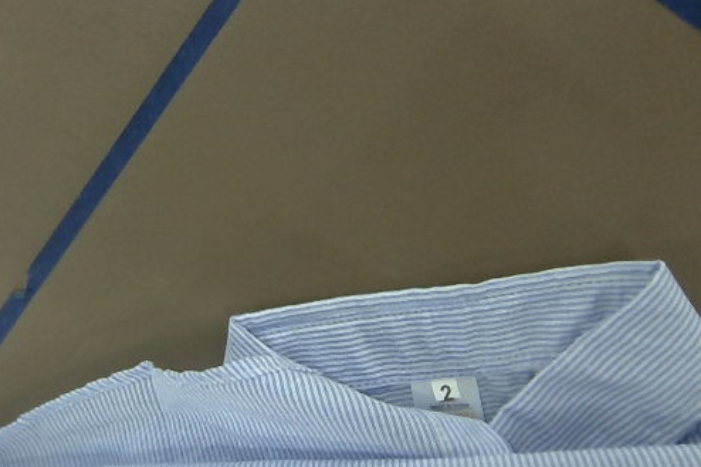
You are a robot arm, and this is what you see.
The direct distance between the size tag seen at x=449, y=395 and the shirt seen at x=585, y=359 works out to 53 millimetres.
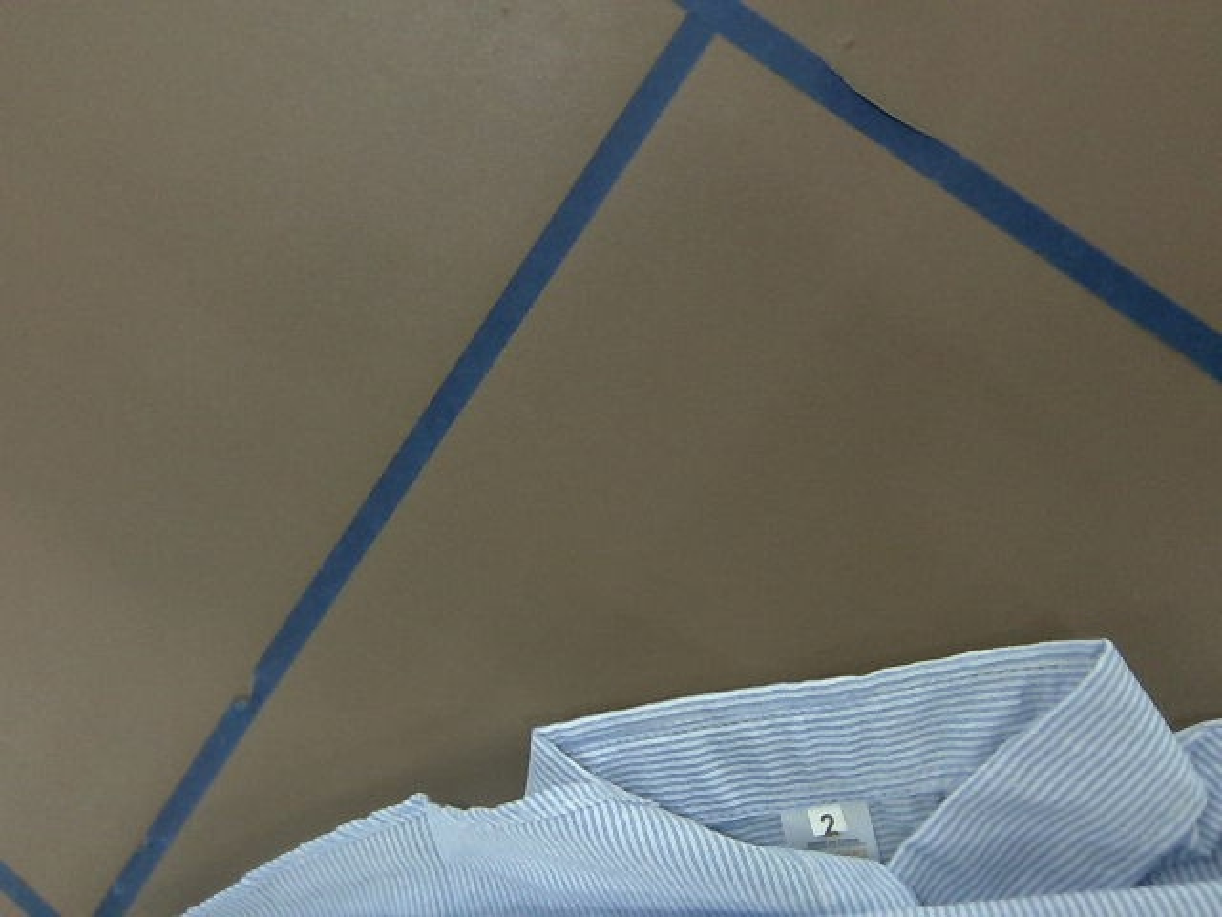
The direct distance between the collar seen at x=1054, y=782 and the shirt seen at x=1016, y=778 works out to 10 millimetres.
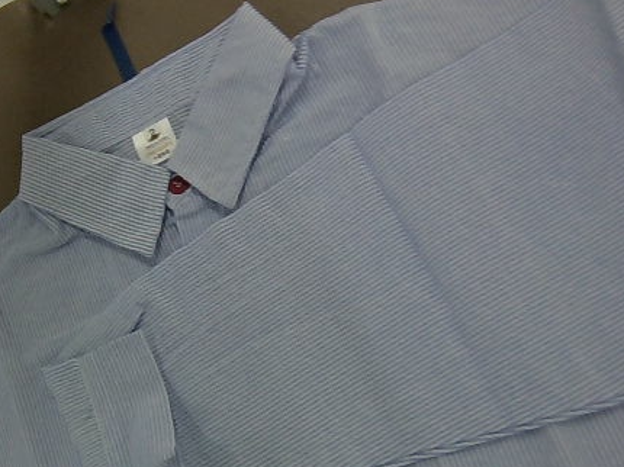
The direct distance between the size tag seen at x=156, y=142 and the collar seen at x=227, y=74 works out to 59 millimetres.
